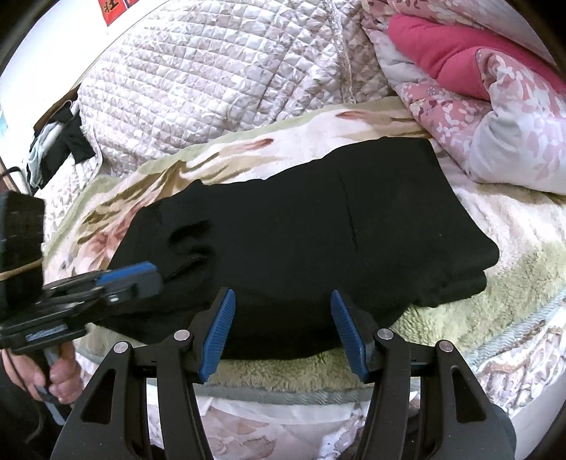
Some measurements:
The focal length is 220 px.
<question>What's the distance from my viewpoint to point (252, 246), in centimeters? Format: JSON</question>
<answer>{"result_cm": 17.2}</answer>
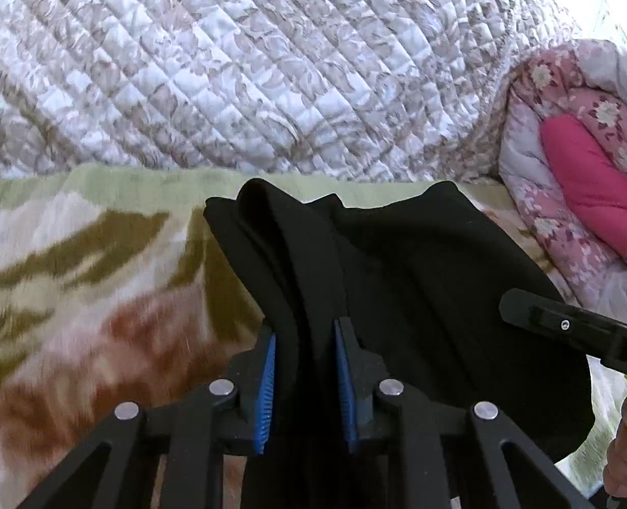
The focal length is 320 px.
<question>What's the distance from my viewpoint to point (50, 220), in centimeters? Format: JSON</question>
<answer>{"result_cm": 19.9}</answer>
